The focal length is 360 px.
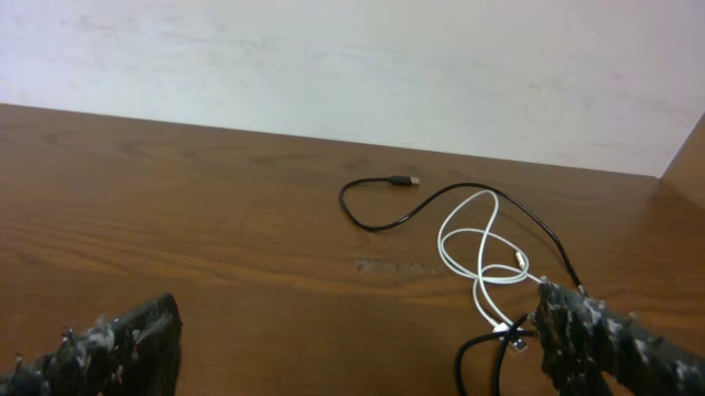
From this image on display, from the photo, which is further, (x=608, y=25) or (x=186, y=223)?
(x=608, y=25)

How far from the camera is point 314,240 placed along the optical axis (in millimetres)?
378

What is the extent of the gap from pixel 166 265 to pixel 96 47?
421mm

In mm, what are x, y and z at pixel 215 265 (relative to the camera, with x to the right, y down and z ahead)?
(-124, 64, 331)

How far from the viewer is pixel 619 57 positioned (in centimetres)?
50.8

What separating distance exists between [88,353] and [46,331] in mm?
266

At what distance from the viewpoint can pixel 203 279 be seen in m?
0.315

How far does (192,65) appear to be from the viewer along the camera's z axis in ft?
1.784

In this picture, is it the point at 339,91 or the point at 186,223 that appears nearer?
the point at 186,223

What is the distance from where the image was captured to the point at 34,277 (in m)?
0.296

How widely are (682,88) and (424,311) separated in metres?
0.543

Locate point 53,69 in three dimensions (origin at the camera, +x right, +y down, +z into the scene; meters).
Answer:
(-0.466, -0.200, 0.557)

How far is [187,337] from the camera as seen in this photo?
266 millimetres

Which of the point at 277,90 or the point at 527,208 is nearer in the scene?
the point at 527,208

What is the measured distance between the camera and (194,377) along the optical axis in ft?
0.790

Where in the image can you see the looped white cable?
(481, 259)

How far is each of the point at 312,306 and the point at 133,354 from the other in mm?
237

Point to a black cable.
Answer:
[401, 180]

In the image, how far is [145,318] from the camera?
0.081m
